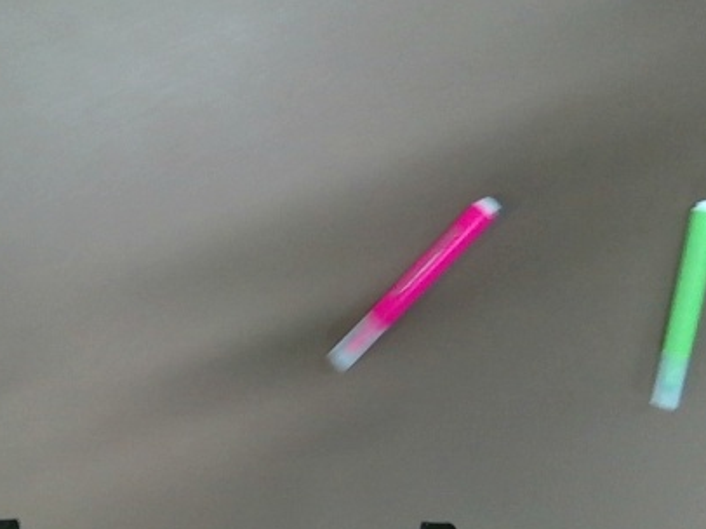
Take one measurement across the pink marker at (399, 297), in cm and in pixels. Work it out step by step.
Physical size ≈ 14.0 cm
Opposite edges: (333, 366), (495, 199)
Apparent size = √((495 - 333)² + (366 - 199)²) = 233 px
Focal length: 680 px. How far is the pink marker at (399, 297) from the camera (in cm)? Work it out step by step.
Depth = focal length · physical size / apparent size = 680 · 14.0 / 233 = 40.9 cm
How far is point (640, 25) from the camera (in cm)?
37.6
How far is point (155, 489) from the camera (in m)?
0.438
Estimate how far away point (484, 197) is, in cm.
39.7
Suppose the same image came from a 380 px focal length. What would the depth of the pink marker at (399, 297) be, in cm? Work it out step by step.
Depth = focal length · physical size / apparent size = 380 · 14.0 / 233 = 22.8 cm
